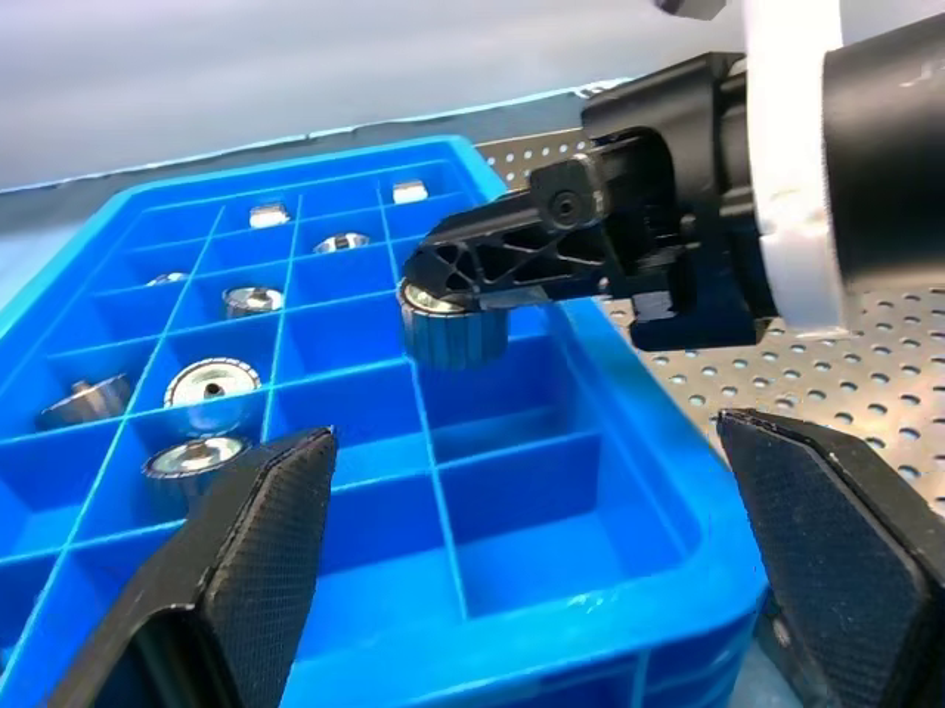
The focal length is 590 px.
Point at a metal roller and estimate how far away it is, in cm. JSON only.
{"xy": [445, 335], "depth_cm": 17.5}
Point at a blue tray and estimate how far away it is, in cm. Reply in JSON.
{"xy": [539, 545], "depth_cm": 19.3}
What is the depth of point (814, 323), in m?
0.117
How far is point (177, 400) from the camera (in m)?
0.227
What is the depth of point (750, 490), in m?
0.096
